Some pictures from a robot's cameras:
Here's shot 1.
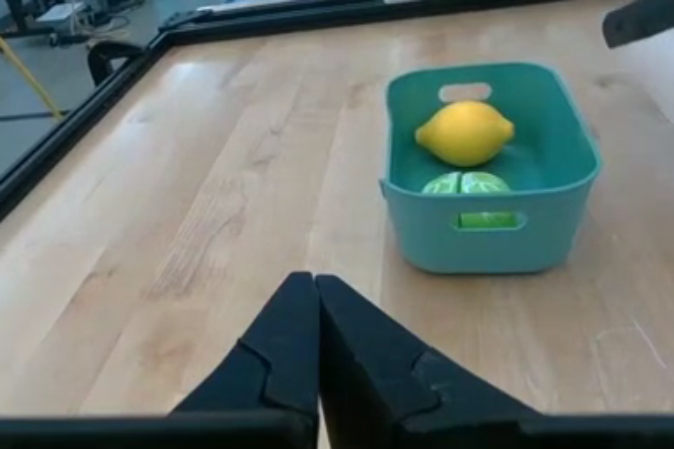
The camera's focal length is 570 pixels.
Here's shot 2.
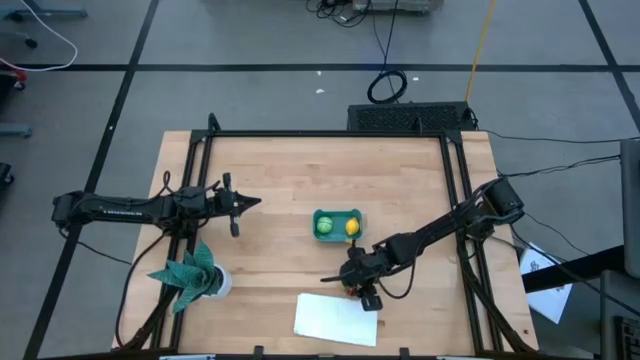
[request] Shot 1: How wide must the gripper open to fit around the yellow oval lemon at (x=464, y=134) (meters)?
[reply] 0.045
